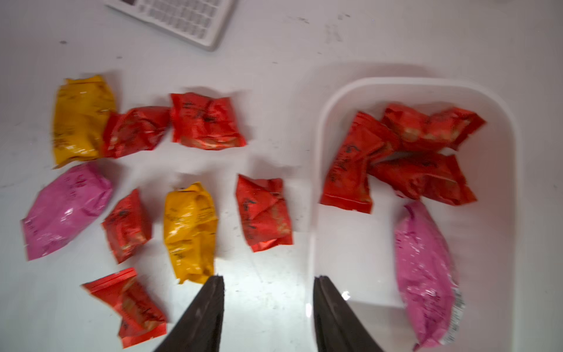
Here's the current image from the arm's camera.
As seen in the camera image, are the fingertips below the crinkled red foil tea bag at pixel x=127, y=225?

yes

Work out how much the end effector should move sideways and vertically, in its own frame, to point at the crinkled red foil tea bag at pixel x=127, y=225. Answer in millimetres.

160 millimetres to the left, 53 millimetres down

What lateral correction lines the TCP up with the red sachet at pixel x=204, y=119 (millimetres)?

82 millimetres to the left

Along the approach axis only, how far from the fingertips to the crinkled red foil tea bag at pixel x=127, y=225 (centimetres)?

10.6 centimetres

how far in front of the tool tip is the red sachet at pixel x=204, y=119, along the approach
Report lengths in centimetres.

16.7 centimetres

